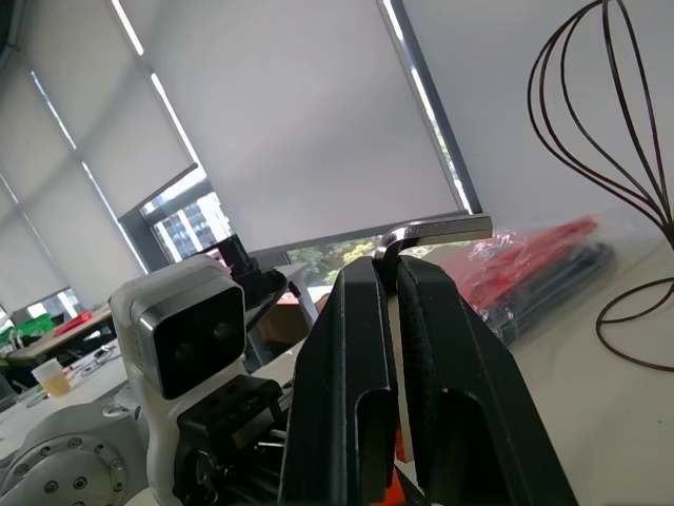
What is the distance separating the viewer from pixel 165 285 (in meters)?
0.164

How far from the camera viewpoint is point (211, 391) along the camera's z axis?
18.2 centimetres

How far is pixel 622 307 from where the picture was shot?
428mm

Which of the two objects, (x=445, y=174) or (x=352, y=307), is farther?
(x=445, y=174)

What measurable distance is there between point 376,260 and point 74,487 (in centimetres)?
20.3

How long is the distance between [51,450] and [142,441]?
0.041 m

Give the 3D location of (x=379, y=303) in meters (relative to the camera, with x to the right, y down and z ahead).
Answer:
(0.008, 0.009, 0.073)

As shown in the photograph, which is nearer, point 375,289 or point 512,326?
point 375,289

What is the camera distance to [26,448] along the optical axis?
0.205m

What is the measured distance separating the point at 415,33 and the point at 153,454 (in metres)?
1.095

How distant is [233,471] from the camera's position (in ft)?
0.524

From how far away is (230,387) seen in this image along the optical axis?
0.606 feet

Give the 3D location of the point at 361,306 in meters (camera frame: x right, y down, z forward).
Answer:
(0.005, 0.009, 0.072)

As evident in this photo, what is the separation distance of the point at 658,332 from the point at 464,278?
190 mm

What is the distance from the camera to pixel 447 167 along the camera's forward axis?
3.698 feet

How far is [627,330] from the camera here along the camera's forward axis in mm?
391

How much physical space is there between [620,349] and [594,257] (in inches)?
6.70

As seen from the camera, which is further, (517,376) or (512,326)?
(512,326)

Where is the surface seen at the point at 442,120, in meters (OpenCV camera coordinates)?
(0.289, -0.345, 1.096)

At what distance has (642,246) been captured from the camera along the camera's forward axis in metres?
0.521

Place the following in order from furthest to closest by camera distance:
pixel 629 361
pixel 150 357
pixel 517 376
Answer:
pixel 629 361
pixel 150 357
pixel 517 376

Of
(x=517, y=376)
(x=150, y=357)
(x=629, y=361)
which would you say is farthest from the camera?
(x=629, y=361)

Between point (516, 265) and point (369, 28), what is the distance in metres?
0.907
